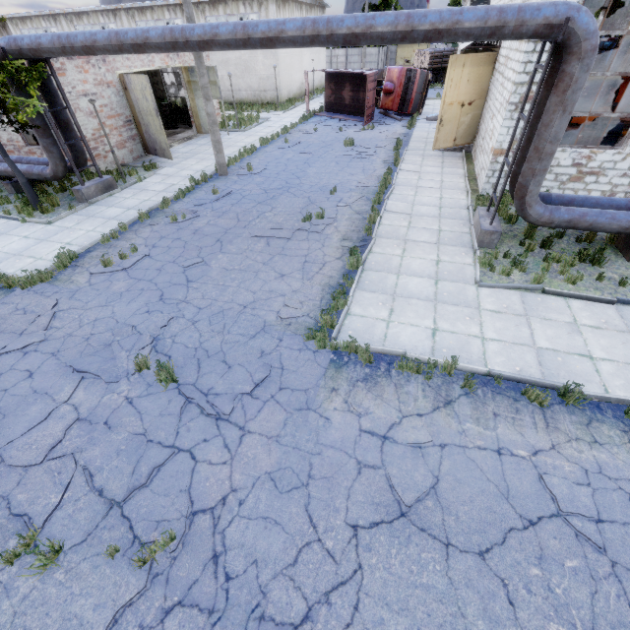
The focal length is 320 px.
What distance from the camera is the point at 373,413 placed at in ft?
18.0

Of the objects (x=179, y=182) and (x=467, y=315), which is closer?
(x=467, y=315)

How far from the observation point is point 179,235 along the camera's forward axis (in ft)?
35.8

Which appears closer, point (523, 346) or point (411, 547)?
point (411, 547)

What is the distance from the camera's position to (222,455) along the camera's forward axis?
198 inches

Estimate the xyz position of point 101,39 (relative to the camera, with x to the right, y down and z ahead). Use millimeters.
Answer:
(-6226, -8038, 9203)

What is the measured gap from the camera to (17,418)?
561 centimetres

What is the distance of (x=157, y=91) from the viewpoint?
989 inches

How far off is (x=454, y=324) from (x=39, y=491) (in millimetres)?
8012

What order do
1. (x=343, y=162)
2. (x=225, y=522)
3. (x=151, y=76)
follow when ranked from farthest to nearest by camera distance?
(x=151, y=76) > (x=343, y=162) > (x=225, y=522)

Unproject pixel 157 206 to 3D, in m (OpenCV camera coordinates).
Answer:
(-6.45, -4.44, 12.85)

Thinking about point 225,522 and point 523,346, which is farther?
point 523,346

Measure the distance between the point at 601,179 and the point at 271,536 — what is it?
15155mm

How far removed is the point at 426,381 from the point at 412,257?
4562 millimetres

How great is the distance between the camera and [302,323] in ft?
24.0

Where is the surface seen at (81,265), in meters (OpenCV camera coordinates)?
(-7.11, -1.51, 9.59)

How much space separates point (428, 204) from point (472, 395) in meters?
8.86

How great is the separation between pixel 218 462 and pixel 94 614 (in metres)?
2.02

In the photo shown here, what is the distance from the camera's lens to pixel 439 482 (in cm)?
462

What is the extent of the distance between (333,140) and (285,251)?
14.4 metres

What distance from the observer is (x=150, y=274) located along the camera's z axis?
9125mm

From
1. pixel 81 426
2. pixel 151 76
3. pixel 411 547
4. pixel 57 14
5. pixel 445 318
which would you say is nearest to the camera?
pixel 411 547

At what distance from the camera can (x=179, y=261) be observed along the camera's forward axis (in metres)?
9.62
